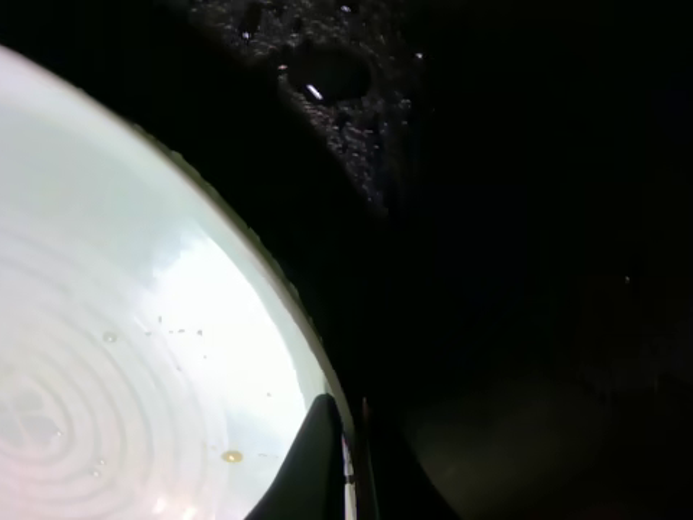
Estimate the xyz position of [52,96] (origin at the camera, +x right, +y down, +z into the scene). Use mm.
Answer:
(-51, -29, 80)

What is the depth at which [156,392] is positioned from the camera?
0.100m

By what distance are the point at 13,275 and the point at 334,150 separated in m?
0.070

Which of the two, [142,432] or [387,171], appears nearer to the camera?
[387,171]

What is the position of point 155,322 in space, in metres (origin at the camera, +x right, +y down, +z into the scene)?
(-0.039, 0.013, 0.093)

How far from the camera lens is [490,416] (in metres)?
0.095

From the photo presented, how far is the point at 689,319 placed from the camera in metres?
0.083

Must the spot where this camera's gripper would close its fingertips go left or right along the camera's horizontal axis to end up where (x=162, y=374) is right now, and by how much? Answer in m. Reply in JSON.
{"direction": "left", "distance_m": 0.037}

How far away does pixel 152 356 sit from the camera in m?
0.097

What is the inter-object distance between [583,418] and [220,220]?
3.14 inches

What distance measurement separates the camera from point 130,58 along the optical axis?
3.08 inches

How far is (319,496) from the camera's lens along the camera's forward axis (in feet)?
0.192

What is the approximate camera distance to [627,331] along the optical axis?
0.085m

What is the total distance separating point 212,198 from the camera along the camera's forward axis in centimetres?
8.3

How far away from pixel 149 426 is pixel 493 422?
7.4cm

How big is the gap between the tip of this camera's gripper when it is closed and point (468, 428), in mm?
27

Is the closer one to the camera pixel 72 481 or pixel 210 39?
pixel 210 39

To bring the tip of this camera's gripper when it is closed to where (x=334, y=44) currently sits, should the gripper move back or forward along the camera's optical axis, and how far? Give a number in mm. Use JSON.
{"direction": "back", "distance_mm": 19}

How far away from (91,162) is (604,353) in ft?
0.328

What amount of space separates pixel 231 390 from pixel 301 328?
22mm

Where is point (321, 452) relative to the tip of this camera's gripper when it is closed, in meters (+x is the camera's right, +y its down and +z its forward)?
(-0.002, -0.006, -0.026)

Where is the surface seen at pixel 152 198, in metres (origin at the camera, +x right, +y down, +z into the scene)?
(-0.035, -0.011, 0.084)

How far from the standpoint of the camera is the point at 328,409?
8.3cm

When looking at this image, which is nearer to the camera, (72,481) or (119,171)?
(119,171)
